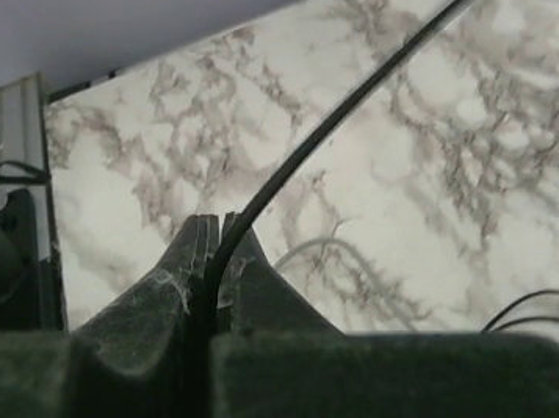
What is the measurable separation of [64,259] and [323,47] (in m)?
0.31

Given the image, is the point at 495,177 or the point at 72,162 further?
the point at 72,162

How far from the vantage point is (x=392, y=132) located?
0.50 metres

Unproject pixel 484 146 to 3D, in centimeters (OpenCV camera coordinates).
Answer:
(15.6, -4.8, 47.1)

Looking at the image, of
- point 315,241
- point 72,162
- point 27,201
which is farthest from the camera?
point 72,162

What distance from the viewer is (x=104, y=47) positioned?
68.0 centimetres

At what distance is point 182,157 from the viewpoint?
1.764ft

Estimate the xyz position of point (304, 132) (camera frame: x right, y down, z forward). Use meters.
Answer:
(0.021, -0.066, 0.523)

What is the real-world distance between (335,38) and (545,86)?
0.667 feet

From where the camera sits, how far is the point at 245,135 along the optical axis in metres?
0.54

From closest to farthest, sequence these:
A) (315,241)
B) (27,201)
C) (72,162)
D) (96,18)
(315,241) → (27,201) → (72,162) → (96,18)

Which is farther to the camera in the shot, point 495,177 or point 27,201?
point 27,201

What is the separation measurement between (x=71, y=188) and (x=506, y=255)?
363 mm

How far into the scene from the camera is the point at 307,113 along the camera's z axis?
0.54 metres

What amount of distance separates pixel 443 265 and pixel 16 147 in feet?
1.40

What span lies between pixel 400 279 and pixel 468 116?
0.531 feet

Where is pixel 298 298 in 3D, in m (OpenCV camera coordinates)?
(0.003, 0.013, 0.093)

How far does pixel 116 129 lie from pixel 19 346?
0.57 metres

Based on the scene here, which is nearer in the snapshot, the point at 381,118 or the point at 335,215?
the point at 335,215

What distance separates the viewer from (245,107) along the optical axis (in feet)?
1.85

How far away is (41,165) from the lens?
1.884 ft

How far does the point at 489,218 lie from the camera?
42.9cm

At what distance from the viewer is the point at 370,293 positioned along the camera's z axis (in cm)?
41.2
